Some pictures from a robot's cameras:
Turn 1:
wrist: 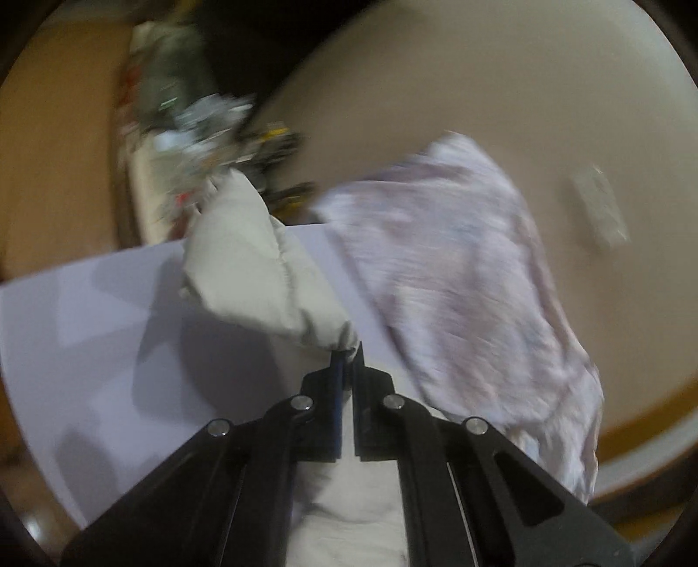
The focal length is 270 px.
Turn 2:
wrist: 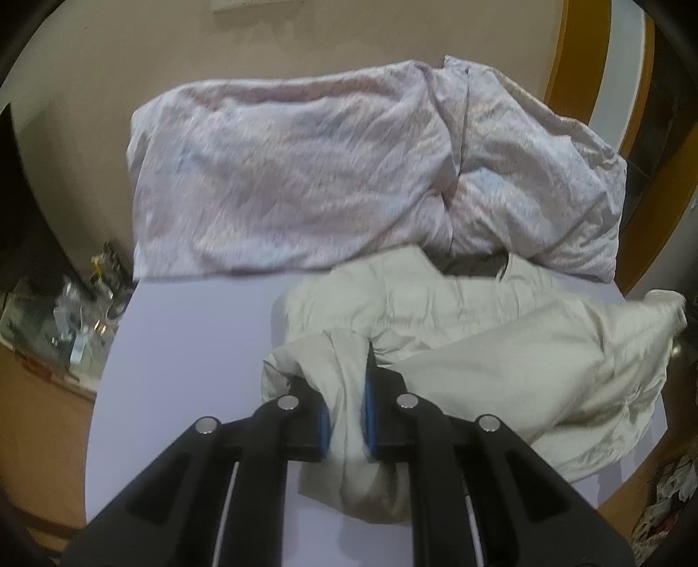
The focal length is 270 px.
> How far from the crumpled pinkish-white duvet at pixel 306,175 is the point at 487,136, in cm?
31.5
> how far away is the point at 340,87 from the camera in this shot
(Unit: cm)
31.0
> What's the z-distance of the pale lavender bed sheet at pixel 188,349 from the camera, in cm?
32.6
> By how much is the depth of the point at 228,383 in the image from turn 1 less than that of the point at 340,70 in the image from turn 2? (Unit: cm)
13.1
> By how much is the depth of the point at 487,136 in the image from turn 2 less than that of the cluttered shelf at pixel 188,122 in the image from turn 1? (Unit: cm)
15.6
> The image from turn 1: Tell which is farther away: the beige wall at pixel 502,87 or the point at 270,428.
beige wall at pixel 502,87
